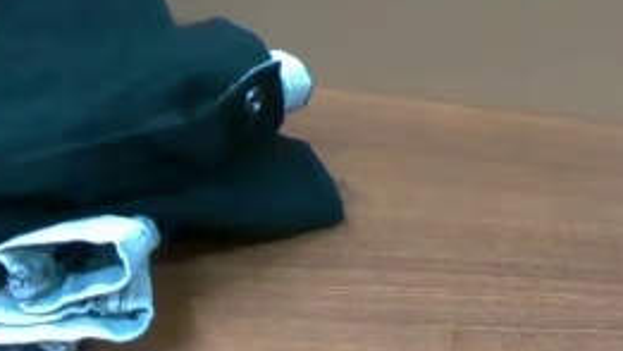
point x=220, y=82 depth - 391 mm
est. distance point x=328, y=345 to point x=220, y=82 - 135 mm
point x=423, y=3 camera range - 584 mm
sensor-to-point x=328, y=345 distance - 368 mm
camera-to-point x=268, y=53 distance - 409 mm
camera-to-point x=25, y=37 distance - 465 mm
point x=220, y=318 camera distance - 379 mm
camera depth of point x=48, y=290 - 325 mm
